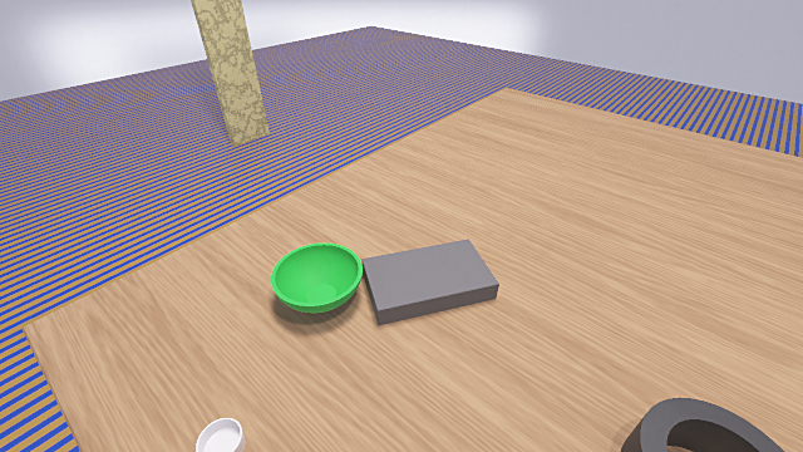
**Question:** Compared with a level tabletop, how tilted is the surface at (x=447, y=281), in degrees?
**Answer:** 0

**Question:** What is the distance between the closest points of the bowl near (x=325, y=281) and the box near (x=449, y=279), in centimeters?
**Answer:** 0.8

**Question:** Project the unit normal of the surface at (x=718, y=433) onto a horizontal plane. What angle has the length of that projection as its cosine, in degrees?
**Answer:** 0

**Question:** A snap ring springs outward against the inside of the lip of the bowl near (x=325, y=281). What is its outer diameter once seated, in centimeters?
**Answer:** 9.7

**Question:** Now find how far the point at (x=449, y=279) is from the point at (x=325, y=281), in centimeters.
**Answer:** 15.9

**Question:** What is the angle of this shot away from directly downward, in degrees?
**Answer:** 53

